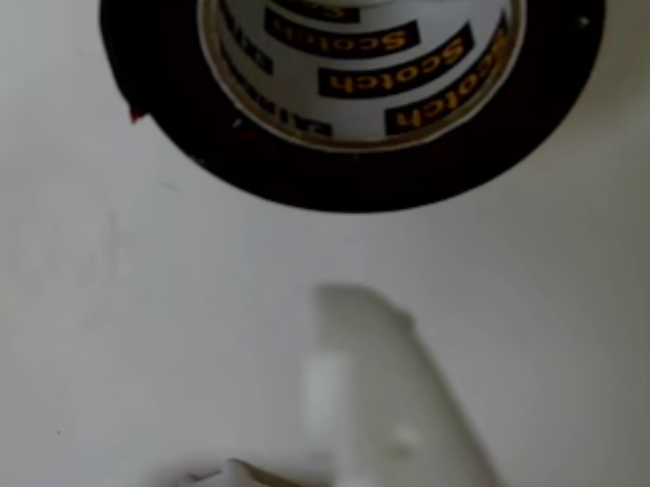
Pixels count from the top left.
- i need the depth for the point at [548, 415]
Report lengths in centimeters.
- 24.5 centimeters from the camera.
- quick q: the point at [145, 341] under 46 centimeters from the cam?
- Yes.
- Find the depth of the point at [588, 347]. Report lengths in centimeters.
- That's 23.5 centimeters.
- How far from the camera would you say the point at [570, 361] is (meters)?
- Estimated at 0.237 meters.
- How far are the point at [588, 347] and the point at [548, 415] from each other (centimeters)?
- Close to 3.5 centimeters.
